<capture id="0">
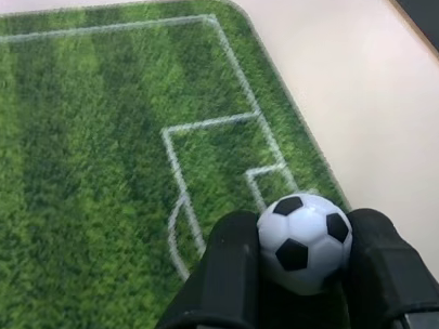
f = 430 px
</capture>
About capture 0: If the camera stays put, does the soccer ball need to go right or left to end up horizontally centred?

left

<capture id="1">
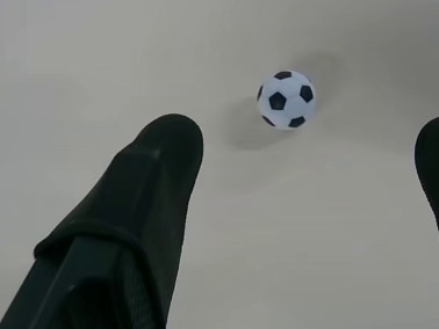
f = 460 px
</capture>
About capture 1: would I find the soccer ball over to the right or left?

right

